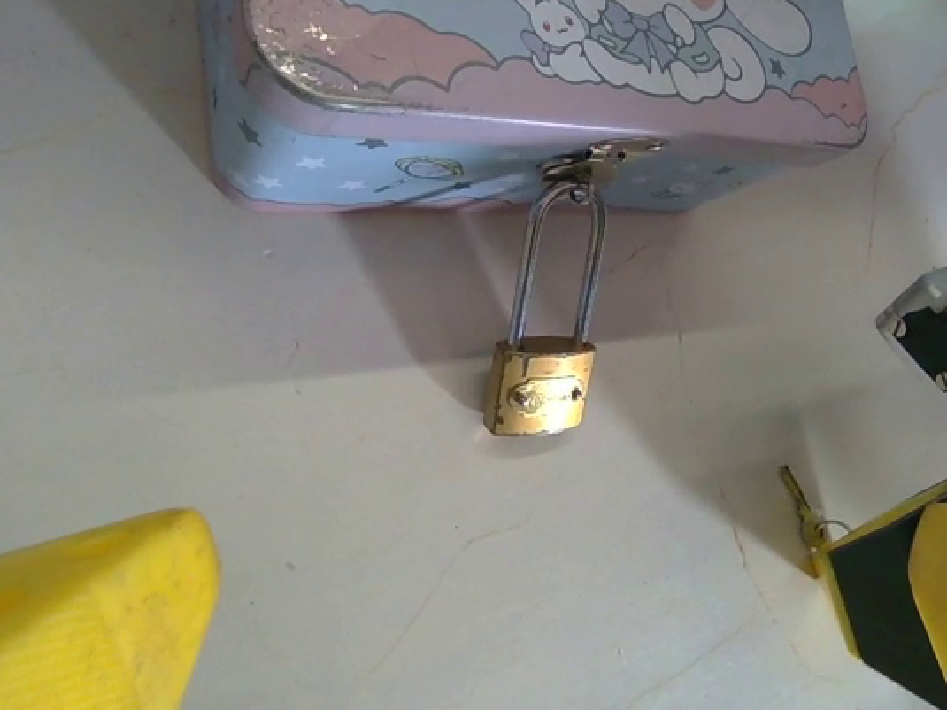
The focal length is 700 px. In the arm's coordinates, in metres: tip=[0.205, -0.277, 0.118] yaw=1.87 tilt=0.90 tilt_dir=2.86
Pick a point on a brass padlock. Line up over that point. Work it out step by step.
Brass padlock: at (540, 374)
Going straight down, the gripper lands at: (335, 512)
Offset right in the picture: about 0.048 m
Offset up in the picture: about 0.036 m
Picture right, in the arm's axes = (cos(yaw), sin(yaw)) = (cos(1.87), sin(1.87)) = (-0.295, 0.956)
Picture up, in the arm's axes = (-sin(yaw), cos(yaw)) = (-0.956, -0.295)
Move = offset right * picture right + offset up * picture up = 0.048 * (-0.295, 0.956) + 0.036 * (-0.956, -0.295) = (-0.049, 0.035) m
Target = tip + move = (0.205, -0.277) + (-0.049, 0.035) = (0.156, -0.242) m
Distance to move = sqrt((-0.049)^2 + 0.035^2) = 0.060 m
Lined up already (within 0.02 m)? 0.060 >= 0.02, so no
